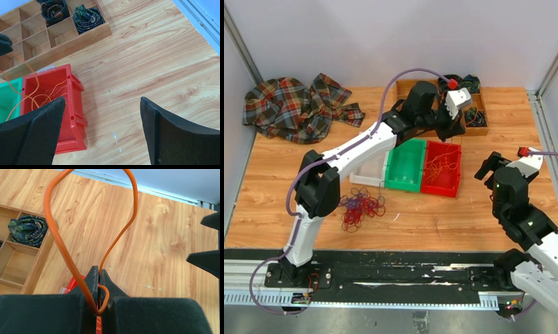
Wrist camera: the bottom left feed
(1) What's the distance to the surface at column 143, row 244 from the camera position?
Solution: Depth: 41.3 cm.
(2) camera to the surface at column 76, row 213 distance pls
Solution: 42.6 cm from the camera.
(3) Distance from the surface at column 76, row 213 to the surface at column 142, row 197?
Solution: 21.4 cm
